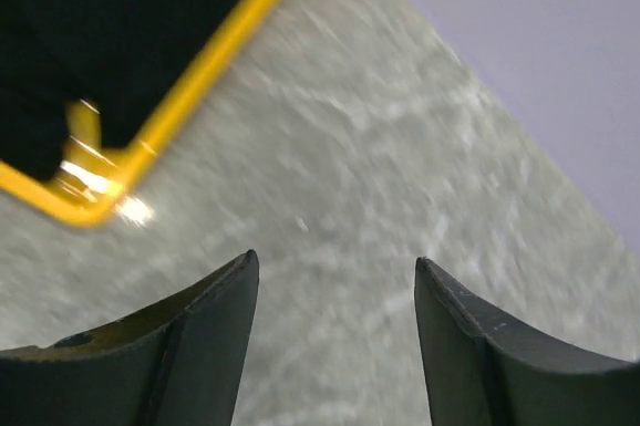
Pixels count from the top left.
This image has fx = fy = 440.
From what you can see on screen, is the yellow tray at (94,177) up or down from the black cloth at (104,23)?
1) up 2) down
Answer: 2
Say the black cloth at (104,23) slides left. Does it end up farther from the gripper?
1) No 2) Yes
Answer: 2
Tell me if the fingertips are on the left or right side of the yellow tray at (94,177) as seen in the image.
1) left 2) right
Answer: 2
